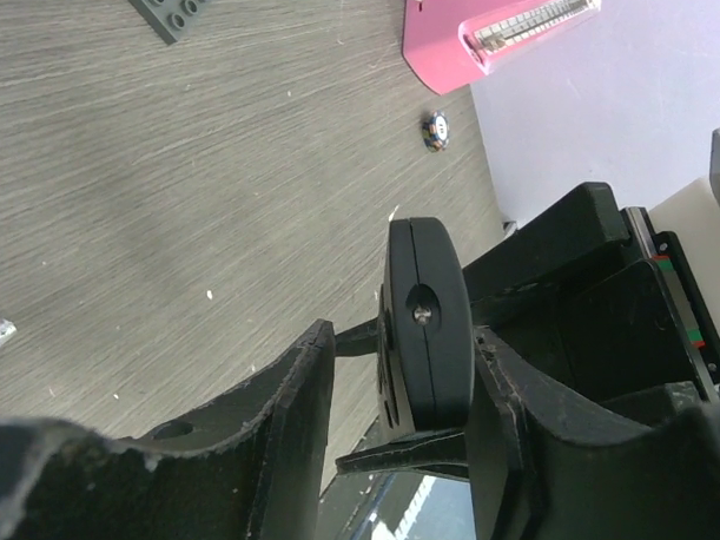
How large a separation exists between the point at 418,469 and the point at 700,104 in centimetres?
64.6

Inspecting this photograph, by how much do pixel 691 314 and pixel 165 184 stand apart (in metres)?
0.284

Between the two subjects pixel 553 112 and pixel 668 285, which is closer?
pixel 668 285

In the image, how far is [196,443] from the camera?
2.57 inches

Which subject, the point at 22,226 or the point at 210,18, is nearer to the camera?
the point at 22,226

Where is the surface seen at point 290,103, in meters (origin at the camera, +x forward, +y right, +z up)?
(0.408, -0.053, 0.132)

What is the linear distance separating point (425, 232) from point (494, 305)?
8.6cm

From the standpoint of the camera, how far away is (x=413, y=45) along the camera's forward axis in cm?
54.7

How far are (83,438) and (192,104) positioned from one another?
0.333 m

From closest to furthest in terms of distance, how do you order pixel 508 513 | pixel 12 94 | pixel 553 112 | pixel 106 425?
pixel 508 513 < pixel 12 94 < pixel 106 425 < pixel 553 112

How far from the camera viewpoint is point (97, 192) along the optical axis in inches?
11.23

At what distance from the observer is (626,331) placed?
155 mm

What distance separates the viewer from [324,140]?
1.440ft

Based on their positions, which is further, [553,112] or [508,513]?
[553,112]

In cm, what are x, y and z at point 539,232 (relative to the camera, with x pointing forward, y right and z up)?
(16.7, 6.1, 1.3)

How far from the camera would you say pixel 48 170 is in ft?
0.878

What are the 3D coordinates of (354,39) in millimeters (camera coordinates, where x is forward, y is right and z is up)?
(480, -4, 217)

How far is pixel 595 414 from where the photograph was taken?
0.074 m

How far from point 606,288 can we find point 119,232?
0.252 m

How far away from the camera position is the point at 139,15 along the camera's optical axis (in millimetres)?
310

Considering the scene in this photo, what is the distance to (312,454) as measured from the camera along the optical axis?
0.334 feet

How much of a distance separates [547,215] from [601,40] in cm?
59.5

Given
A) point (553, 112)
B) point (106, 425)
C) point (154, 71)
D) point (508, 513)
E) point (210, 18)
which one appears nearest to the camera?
point (508, 513)
